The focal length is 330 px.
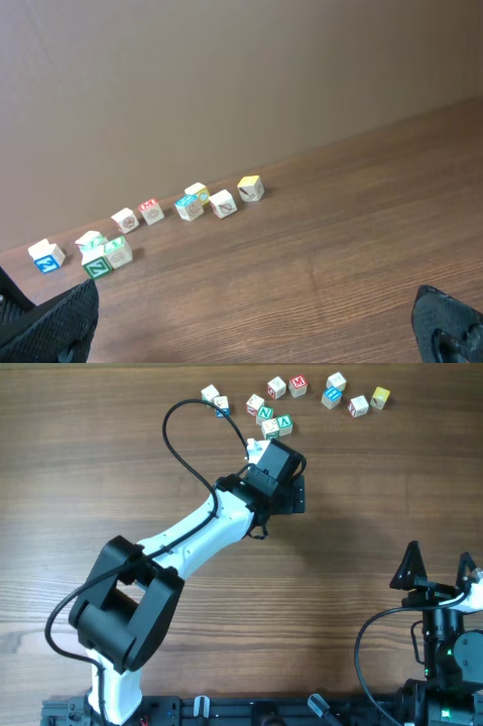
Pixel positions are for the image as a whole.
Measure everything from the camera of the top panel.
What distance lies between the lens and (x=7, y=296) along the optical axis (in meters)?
0.268

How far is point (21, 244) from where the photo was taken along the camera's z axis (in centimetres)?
67.8

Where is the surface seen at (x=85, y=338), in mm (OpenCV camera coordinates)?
(-42, 43, 91)

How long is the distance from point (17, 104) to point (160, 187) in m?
0.275

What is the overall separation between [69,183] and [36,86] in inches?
6.98

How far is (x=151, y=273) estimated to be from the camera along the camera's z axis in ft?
1.459

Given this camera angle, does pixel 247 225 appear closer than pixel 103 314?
No

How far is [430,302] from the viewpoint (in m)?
0.083

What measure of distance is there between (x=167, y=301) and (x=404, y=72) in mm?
545

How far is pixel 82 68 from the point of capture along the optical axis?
544mm

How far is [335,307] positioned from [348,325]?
22mm

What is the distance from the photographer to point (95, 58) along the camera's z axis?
1.769ft

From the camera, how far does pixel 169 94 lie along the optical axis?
57.0 cm

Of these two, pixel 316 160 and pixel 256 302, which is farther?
pixel 316 160

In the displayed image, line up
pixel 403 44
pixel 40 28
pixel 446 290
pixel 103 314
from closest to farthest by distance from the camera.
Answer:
pixel 446 290 → pixel 103 314 → pixel 40 28 → pixel 403 44

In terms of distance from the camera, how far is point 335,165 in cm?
54.3

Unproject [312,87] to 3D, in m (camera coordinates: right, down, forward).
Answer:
(0.128, -0.167, 0.580)
